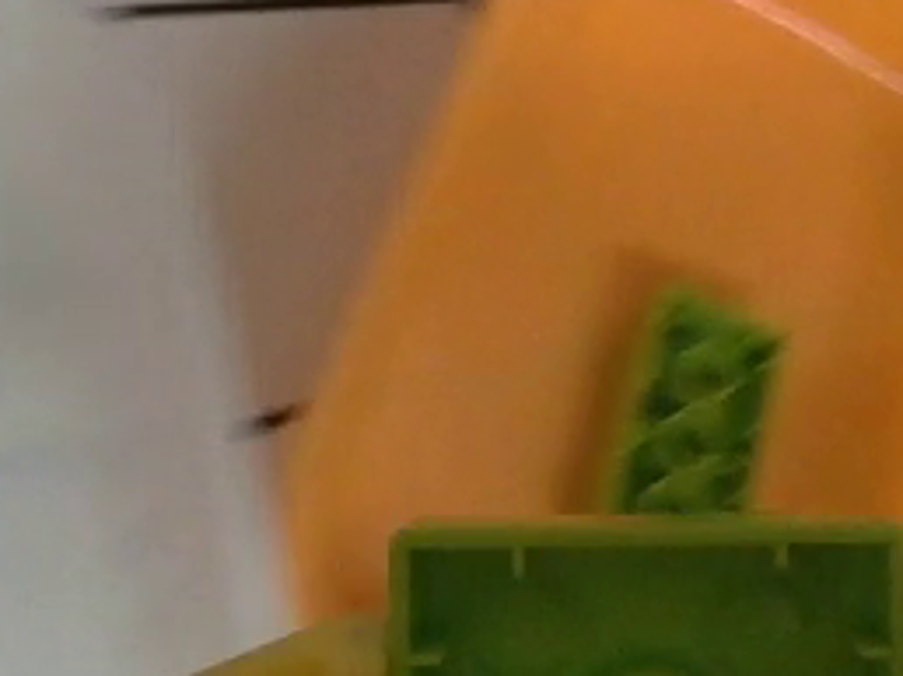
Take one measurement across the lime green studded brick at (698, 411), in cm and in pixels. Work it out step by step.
True size ≈ 2.8 cm
Endpoints: (636, 397), (762, 426)
Apparent size = √((762 − 636)² + (426 − 397)²) = 129 px
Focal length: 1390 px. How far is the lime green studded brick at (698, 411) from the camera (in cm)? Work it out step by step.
Distance = focal length × true size ÷ apparent size = 1390 × 2.8 ÷ 129 = 30.2 cm
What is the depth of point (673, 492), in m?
0.287
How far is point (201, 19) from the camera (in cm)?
32.0
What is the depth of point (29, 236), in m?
0.280
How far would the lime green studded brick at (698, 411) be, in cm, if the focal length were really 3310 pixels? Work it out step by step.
Distance = focal length × true size ÷ apparent size = 3310 × 2.8 ÷ 129 = 71.8 cm
